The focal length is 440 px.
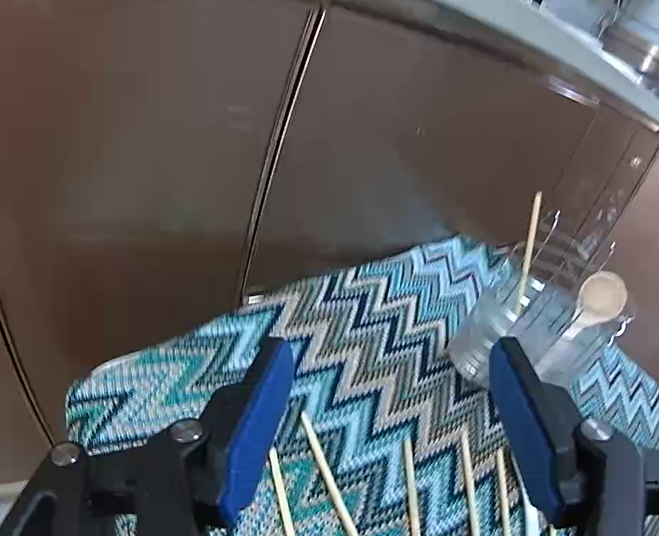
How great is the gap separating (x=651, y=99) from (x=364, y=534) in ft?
3.188

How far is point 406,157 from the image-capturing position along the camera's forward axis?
0.459 meters

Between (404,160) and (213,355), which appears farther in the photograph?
(404,160)

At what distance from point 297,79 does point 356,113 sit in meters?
0.075

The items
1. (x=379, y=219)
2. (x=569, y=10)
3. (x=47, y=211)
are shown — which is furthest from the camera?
(x=569, y=10)

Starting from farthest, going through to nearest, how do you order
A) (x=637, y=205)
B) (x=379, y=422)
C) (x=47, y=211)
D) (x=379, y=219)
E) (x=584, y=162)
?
(x=637, y=205), (x=584, y=162), (x=379, y=219), (x=379, y=422), (x=47, y=211)

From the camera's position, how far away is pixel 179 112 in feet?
0.974

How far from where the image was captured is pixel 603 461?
0.212 feet

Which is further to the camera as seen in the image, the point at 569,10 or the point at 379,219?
the point at 569,10

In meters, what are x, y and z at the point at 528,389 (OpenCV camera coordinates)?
(0.045, 0.029, 0.092)

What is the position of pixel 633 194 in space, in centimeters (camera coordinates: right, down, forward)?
(90.5, -20.8, 106.0)

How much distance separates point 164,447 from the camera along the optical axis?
7.9cm

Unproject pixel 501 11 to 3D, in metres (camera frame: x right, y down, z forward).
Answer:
(0.169, -0.261, 0.362)

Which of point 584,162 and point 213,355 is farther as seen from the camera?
point 584,162

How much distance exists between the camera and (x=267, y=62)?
304 millimetres

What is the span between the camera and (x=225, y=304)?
18.60 inches

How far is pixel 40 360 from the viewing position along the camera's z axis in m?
0.377

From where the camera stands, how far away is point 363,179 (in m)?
0.448

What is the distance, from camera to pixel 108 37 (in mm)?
229

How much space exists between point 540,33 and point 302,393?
1.519 ft

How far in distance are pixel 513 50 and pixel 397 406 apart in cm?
40.1

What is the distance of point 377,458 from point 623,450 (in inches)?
10.97

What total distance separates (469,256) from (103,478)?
1.914 feet
